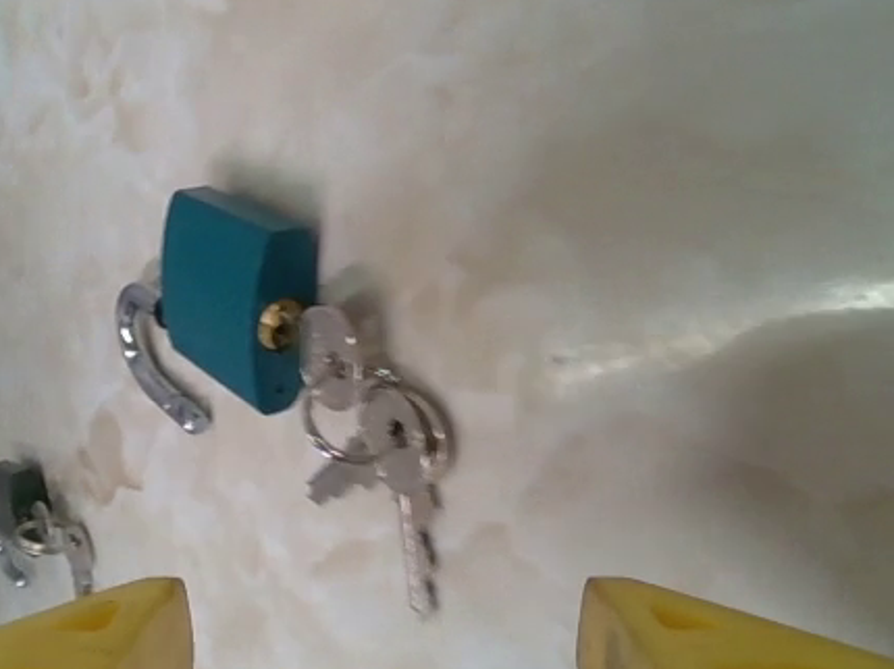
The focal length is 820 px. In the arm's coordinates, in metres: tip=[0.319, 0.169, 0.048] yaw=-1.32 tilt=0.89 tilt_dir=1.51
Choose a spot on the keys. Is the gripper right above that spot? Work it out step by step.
Keys: pixel (375, 426)
Where the gripper would land: (587, 517)
Error right in the image ≈ -0.045 m
Error up in the image ≈ 0.002 m
Image right, in the arm's axes = (cos(yaw), sin(yaw)) = (cos(-1.32), sin(-1.32)) = (0.248, -0.969)
Image up, in the arm's axes = (-sin(yaw), cos(yaw)) = (0.969, 0.248)
Move = error right * image right + error up * image up = -0.045 * (0.248, -0.969) + 0.002 * (0.969, 0.248) = (-0.009, 0.044) m
Goal = tip + move = (0.319, 0.169) + (-0.009, 0.044) = (0.310, 0.213) m
Length of the move = sqrt((-0.009)^2 + 0.044^2) = 0.045 m
Lined up (within 0.02 m)? 0.045 >= 0.02, so no
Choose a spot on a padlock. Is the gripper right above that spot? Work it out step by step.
Padlock: pixel (238, 298)
Where the gripper would land: (587, 517)
Error right in the image ≈ -0.067 m
Error up in the image ≈ 0.025 m
Image right, in the arm's axes = (cos(yaw), sin(yaw)) = (cos(-1.32), sin(-1.32)) = (0.248, -0.969)
Image up, in the arm's axes = (-sin(yaw), cos(yaw)) = (0.969, 0.248)
Move = error right * image right + error up * image up = -0.067 * (0.248, -0.969) + 0.025 * (0.969, 0.248) = (0.008, 0.071) m
Goal = tip + move = (0.319, 0.169) + (0.008, 0.071) = (0.327, 0.240) m
Length of the move = sqrt(0.008^2 + 0.071^2) = 0.071 m
Lined up (within 0.02 m)? 0.071 >= 0.02, so no
